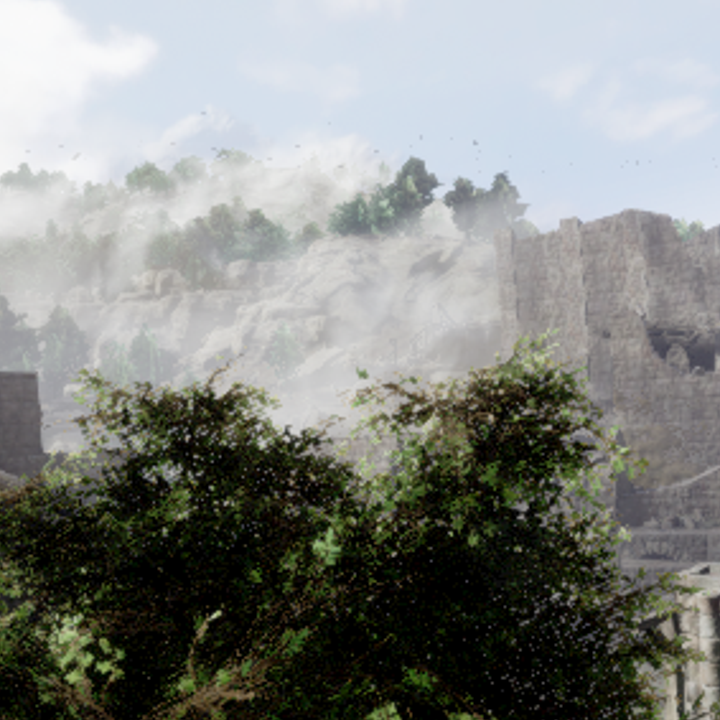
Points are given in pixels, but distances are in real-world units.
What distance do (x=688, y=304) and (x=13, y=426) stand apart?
4254cm

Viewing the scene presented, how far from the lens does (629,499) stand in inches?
1429

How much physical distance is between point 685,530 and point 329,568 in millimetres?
33010

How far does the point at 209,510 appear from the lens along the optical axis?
604 cm

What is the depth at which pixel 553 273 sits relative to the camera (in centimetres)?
5897

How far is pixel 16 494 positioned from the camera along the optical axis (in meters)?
7.67

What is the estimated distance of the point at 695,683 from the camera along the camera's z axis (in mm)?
16611

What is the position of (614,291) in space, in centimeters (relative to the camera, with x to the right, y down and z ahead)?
(1796, -448, 5679)

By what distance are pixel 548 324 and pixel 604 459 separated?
22.4 m

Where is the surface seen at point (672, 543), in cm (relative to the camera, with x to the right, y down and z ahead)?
(1282, 759, 3192)

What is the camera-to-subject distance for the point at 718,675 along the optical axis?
16.1 metres

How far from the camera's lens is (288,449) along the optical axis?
25.6ft

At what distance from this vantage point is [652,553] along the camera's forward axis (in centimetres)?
3225

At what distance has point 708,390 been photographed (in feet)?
146

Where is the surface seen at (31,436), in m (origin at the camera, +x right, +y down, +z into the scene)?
(-17.72, 4.45, 45.16)
